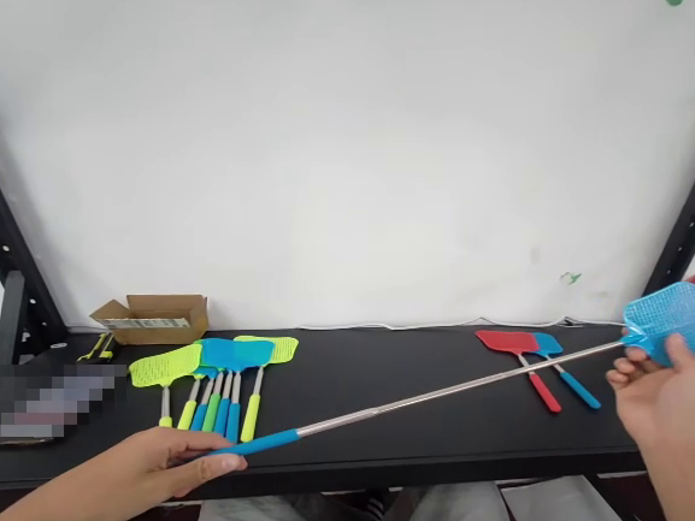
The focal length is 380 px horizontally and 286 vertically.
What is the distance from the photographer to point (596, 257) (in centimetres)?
73.0

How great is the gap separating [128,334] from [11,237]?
10.46 inches

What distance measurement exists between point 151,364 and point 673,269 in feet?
3.15

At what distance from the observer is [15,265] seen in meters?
0.67

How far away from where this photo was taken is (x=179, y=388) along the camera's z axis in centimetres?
50.3

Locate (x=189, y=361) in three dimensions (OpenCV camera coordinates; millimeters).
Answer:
(-237, 205, 567)

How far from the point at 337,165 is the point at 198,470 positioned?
1.944 ft

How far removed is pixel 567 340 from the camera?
0.75 meters

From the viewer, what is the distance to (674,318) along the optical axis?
0.34 meters

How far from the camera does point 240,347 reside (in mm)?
619

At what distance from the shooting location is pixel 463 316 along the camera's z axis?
749mm

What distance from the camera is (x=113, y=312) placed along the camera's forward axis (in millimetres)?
716

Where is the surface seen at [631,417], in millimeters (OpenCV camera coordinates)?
(257, 187, 302)

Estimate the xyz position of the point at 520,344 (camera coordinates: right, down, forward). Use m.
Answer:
(0.309, 0.201, 0.640)

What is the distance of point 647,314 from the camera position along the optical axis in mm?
343

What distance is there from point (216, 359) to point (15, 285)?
37.5cm
